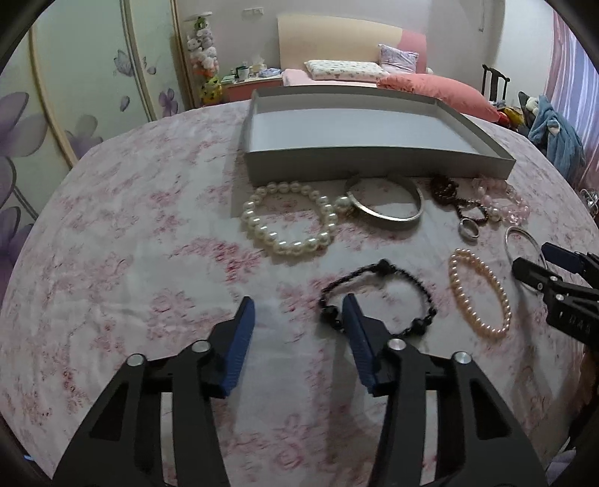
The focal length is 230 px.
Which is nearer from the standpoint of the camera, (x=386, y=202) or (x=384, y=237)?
(x=384, y=237)

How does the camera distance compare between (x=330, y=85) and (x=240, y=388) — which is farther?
(x=330, y=85)

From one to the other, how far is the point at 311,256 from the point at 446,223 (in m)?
0.119

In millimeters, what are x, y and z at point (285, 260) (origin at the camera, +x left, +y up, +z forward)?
(9, -11, 147)

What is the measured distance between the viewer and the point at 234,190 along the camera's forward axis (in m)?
0.192

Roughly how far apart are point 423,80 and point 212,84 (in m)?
1.645

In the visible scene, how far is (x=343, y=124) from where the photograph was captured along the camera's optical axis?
268 mm

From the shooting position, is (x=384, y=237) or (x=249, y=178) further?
(x=249, y=178)

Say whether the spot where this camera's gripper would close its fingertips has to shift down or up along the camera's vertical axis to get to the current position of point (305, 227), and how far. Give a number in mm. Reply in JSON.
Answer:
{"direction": "up", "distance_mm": 46}

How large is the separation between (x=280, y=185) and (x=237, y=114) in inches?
8.24

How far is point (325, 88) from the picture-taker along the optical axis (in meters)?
0.298

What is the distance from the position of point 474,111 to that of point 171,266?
156.8 cm

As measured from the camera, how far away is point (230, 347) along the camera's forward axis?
77 millimetres

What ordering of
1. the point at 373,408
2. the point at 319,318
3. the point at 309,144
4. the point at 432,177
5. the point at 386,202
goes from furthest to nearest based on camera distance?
the point at 309,144 → the point at 432,177 → the point at 386,202 → the point at 319,318 → the point at 373,408

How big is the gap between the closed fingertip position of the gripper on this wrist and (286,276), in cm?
1.9

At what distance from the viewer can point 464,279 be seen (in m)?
0.132

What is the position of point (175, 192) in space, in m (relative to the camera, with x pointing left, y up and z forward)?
(0.118, 0.049, 0.195)

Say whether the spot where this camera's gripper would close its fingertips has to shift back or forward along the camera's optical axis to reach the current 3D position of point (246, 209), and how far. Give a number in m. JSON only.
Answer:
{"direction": "forward", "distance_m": 0.040}

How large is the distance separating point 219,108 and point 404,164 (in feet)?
1.067

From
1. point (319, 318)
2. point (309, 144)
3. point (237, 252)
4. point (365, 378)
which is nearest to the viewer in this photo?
point (365, 378)

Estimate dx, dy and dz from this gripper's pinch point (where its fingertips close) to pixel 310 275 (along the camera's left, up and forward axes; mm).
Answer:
(-8, 15, 10)

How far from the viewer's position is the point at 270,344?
11.5 centimetres

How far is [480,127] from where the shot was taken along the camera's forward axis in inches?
13.10

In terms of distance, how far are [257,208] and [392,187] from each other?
0.389 feet

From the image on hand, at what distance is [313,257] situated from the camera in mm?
148

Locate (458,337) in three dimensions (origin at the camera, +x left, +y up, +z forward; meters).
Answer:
(-0.098, -0.058, 0.109)

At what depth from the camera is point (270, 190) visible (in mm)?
184
